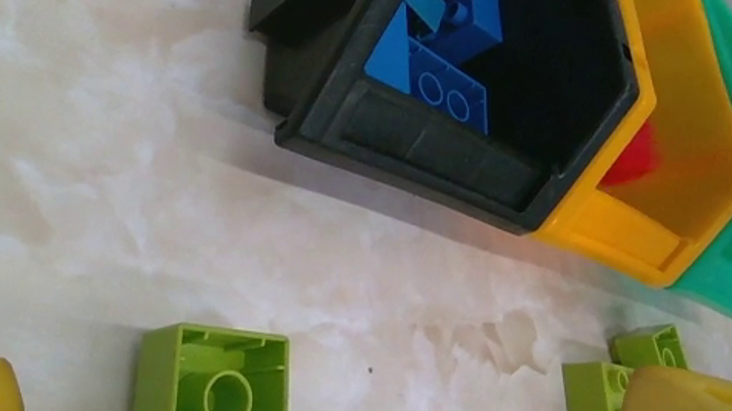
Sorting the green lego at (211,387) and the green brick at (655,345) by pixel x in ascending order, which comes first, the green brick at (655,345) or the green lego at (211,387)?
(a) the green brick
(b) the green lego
b
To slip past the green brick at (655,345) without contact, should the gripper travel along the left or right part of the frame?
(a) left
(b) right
a
